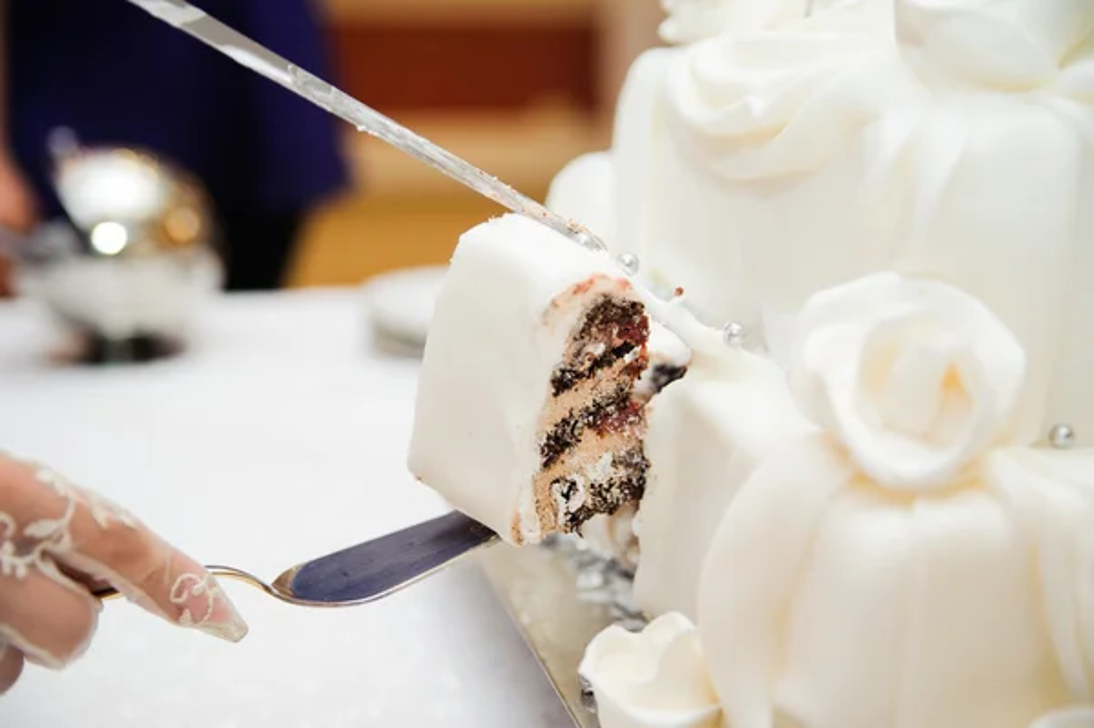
Question: will need to grip the slice of cake at (533, 384), how wide is it
Answer: 0.070 m

Question: how big is the slice of cake at (533, 384) lengthwise
Answer: 0.103 m

Question: Need the closer of the cake server at (367, 566) and the white sugar rose at (907, 376) to the camera.
Answer: The white sugar rose

Question: Grasp planning: width of the white sugar rose at (907, 376)?
Answer: 0.066 m

Question: Depth estimate for the slice of cake at (533, 384), please.
Answer: 0.524 m

